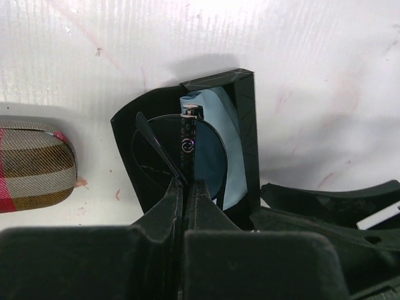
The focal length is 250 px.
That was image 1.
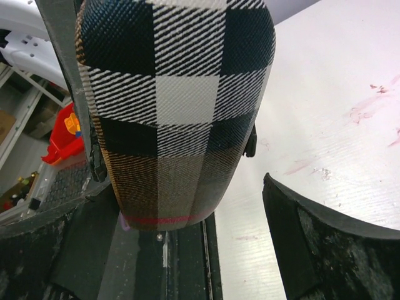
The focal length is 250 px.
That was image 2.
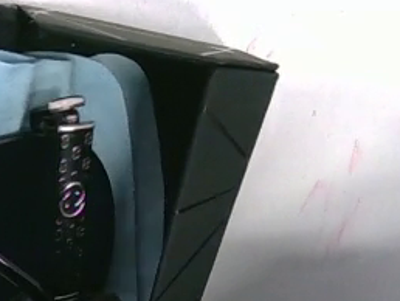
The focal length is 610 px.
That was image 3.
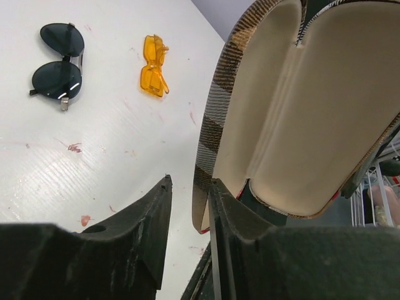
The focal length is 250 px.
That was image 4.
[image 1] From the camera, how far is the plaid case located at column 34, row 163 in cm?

15.1

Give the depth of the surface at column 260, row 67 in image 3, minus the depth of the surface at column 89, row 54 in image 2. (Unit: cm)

7.6

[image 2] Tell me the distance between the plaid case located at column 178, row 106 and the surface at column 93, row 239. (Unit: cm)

7.8

